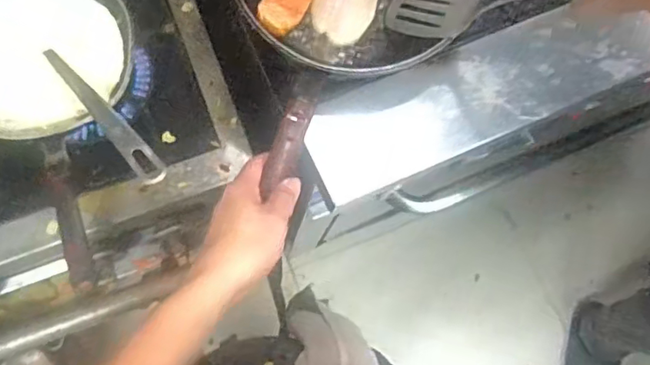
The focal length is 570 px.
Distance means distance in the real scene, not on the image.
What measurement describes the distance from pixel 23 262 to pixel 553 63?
0.710 meters

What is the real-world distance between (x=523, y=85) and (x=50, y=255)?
0.635 metres

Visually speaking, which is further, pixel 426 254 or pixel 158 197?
pixel 426 254

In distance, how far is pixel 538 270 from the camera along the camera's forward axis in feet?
5.251

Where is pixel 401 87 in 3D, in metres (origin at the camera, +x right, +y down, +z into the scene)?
(0.093, -0.120, 0.716)

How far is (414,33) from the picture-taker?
677 mm

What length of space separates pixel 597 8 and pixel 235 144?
0.467 metres

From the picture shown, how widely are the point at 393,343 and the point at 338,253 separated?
0.279 metres

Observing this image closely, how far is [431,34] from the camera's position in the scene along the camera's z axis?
0.669 meters

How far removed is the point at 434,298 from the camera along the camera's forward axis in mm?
1603

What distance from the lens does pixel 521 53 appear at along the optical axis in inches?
27.16

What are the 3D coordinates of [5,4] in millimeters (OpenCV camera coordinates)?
(-459, -256, 759)

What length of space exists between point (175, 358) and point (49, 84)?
0.533m

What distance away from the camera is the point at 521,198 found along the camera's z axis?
1601mm

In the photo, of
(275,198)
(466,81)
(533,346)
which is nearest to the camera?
(275,198)

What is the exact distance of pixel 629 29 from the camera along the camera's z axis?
0.688 m

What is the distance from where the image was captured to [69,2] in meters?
0.793

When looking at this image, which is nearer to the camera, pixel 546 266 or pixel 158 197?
pixel 158 197

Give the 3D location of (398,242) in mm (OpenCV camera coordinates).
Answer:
(196, 161, 1593)

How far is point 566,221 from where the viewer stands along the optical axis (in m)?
1.599

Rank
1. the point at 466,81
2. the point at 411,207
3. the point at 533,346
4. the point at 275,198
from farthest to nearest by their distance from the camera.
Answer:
1. the point at 533,346
2. the point at 411,207
3. the point at 466,81
4. the point at 275,198

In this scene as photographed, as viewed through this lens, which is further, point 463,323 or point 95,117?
point 463,323

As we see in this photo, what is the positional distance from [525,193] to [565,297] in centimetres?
29.3
